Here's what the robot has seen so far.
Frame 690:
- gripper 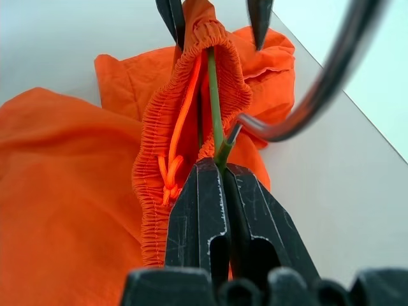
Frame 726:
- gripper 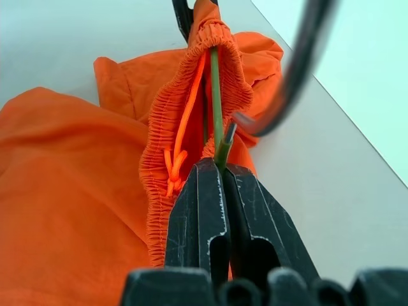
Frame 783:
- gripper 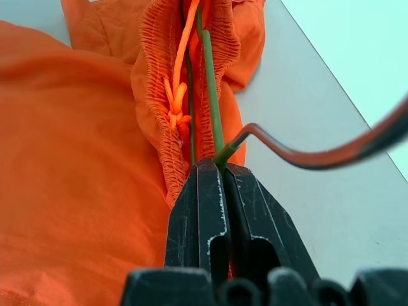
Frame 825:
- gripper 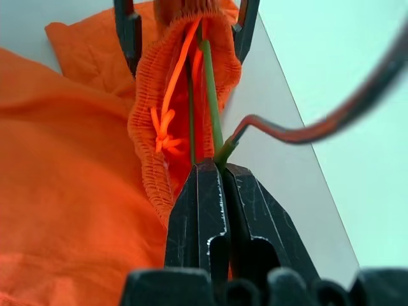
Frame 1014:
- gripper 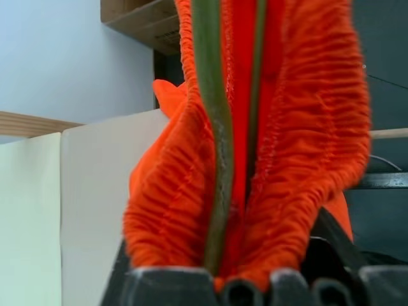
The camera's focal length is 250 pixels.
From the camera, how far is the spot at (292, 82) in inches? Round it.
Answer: 3 inches.
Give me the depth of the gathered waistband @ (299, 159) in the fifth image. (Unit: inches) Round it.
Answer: 3 inches.
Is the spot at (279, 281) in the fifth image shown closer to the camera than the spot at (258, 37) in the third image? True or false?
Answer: True.
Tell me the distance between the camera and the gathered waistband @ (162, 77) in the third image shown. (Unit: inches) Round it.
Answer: 5 inches.
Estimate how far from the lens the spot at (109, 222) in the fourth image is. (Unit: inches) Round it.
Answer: 7 inches.
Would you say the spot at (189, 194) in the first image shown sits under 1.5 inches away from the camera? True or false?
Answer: False.
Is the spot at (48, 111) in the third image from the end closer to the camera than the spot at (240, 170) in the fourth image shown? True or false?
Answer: False.
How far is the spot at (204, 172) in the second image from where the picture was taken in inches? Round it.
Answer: 3 inches.
